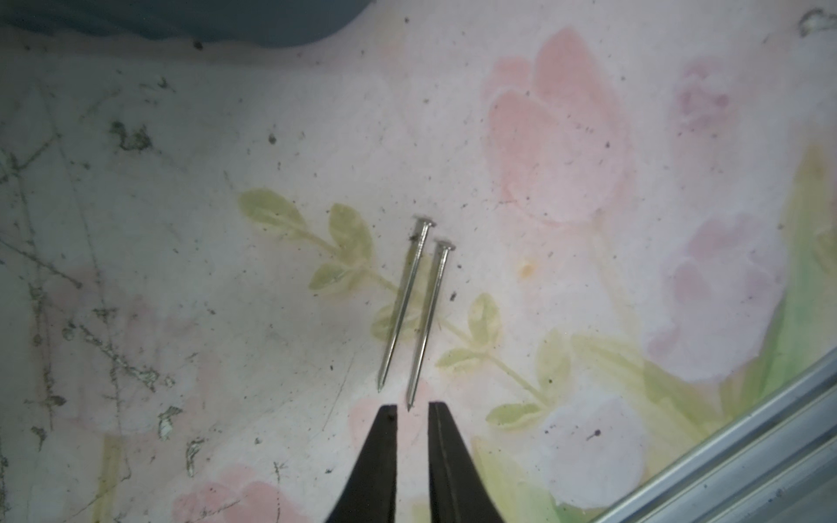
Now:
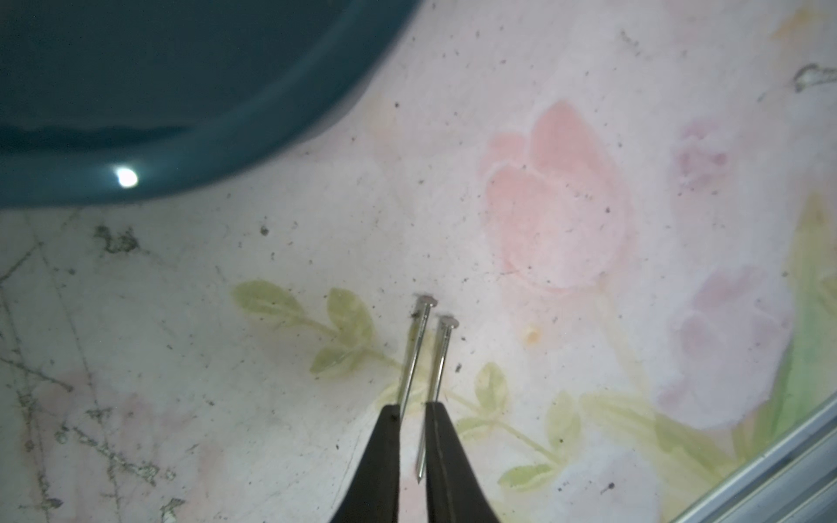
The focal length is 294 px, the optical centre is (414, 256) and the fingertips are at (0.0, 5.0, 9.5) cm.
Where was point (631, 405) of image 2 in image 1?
[621, 350]
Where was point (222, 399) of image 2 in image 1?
[222, 308]
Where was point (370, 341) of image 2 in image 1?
[368, 262]
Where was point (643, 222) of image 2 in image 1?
[641, 160]
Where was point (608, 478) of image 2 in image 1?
[595, 425]
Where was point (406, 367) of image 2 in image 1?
[402, 290]
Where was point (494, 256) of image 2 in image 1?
[494, 183]
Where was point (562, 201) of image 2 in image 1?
[563, 132]
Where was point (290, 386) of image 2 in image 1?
[288, 301]
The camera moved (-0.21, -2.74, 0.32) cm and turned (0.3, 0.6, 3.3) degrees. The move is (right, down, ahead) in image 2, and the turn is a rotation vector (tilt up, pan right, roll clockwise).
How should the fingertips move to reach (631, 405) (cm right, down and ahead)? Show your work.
Same point in image 1: (621, 350)
Lens distortion: small
Without the rotation = (621, 350) rotated by (-0.3, -0.6, -3.3) degrees = (622, 339)
Shift in y = 339 - 405 = -66 px
Pixels from centre = 339 - 256 = 83 px
Depth = (focal length × move down - pixels from centre × move ahead) / shift = (294 × (-2.74) - 83 × 0.32) / (-66) = (-805.56 - 26.56) / (-66) = -832.12 / (-66) = 12.6 cm
Right of the camera ≈ 9.3 cm
Down from the camera ≈ 6.0 cm
From the fingertips = (right, down, depth) - fingertips = (9.3, 6.0, 12.6) - (0.0, 5.0, 9.5) = (9.3, 1.0, 3.1) cm
Between the fingers? no
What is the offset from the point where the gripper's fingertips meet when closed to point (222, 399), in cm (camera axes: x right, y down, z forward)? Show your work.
Same point in image 1: (222, 308)
Lens distortion: small
Without the rotation = (222, 308) rotated by (-0.3, -0.6, -3.3) degrees = (221, 321)
Shift in y = 321 - 399 = -78 px
Pixels from centre = 321 - 256 = 65 px
Depth = (focal length × move down - pixels from centre × move ahead) / shift = (294 × (-2.74) - 65 × 0.32) / (-78) = (-805.56 - 20.8) / (-78) = -826.36 / (-78) = 10.6 cm
Right of the camera ≈ -7.0 cm
Down from the camera ≈ 4.8 cm
From the fingertips = (right, down, depth) - fingertips = (-7.0, 4.8, 10.6) - (0.0, 5.0, 9.5) = (-7.0, -0.2, 1.1) cm
Between the fingers? no
